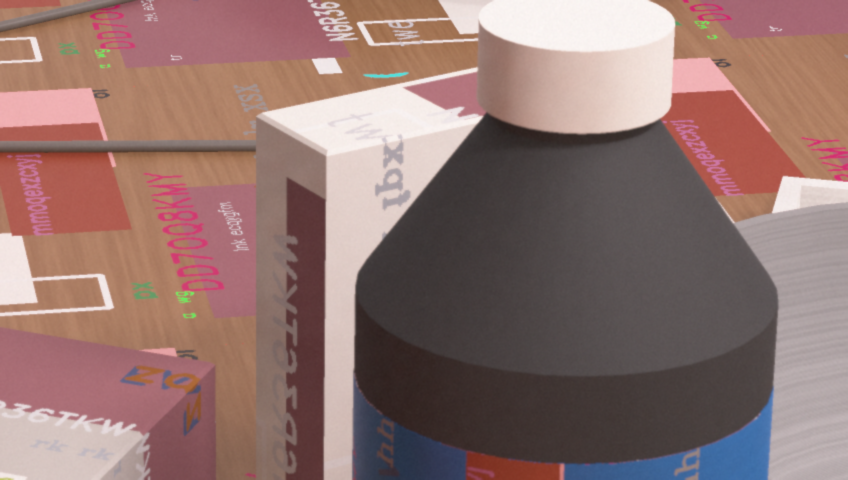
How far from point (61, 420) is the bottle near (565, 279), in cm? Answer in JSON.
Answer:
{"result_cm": 14.9}
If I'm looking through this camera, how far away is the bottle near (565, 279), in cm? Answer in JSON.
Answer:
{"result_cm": 50.3}
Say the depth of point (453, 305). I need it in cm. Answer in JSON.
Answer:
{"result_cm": 50.7}
